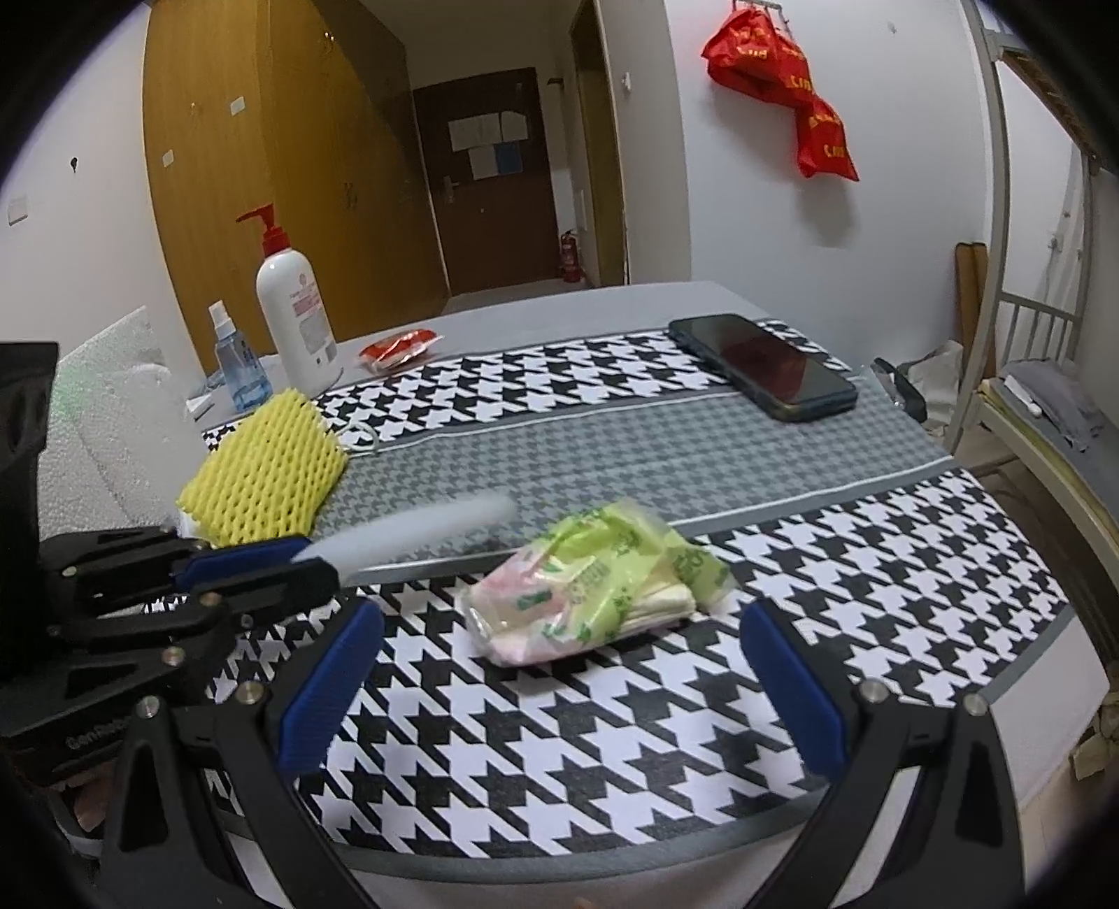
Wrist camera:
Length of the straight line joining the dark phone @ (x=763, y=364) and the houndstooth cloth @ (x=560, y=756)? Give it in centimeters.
Roughly 27.4 cm
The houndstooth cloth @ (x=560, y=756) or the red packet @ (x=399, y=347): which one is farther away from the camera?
The red packet
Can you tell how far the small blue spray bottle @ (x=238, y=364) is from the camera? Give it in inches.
Roughly 14.2 in
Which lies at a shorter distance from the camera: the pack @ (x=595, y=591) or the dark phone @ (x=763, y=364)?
The pack
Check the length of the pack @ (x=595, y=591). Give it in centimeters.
Roughly 8.5 cm
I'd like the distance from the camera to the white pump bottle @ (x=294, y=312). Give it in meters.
Roughly 0.315 m
